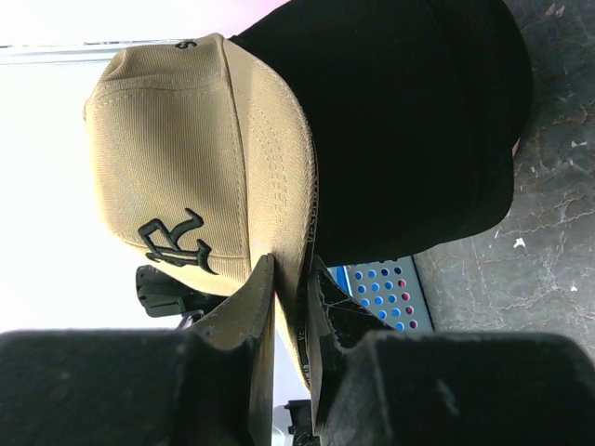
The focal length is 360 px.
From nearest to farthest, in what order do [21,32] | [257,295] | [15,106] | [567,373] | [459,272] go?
[567,373] → [257,295] → [459,272] → [21,32] → [15,106]

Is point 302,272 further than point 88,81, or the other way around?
point 88,81

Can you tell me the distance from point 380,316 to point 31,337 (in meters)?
0.38

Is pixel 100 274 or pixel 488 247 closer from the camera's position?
pixel 488 247

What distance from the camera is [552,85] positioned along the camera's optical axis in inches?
8.30

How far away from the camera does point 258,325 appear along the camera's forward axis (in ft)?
0.26

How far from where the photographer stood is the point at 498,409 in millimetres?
30

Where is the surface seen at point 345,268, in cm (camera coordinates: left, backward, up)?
(-5.2, -39.2, -4.8)

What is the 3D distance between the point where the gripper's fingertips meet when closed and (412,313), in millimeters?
277

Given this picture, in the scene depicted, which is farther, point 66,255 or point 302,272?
point 66,255

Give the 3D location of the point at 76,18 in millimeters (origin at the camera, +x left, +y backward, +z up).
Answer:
(407, -663, 380)

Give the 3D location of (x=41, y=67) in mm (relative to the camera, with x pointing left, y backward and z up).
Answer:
(550, -772, 337)

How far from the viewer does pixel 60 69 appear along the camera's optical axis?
0.78 metres

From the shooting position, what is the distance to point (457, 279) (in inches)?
13.00

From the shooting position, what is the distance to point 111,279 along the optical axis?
83.4cm

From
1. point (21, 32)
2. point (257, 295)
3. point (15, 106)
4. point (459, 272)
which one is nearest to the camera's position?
point (257, 295)

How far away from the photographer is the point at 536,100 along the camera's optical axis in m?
0.22

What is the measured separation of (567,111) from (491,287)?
14.1 cm

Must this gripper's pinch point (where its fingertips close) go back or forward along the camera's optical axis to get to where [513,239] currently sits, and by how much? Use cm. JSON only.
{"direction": "forward", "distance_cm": 10.6}

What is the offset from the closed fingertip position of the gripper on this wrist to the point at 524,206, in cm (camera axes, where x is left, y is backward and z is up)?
(-15.5, -9.3, 2.9)

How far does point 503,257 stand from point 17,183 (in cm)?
92.9

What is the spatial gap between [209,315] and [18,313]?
957 mm

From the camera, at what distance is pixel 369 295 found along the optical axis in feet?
1.26

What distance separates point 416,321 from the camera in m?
0.38

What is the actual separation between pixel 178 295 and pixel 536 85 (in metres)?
0.44

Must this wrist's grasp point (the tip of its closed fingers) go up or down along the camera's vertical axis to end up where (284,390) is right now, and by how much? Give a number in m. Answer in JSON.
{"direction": "down", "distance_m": 0.291}
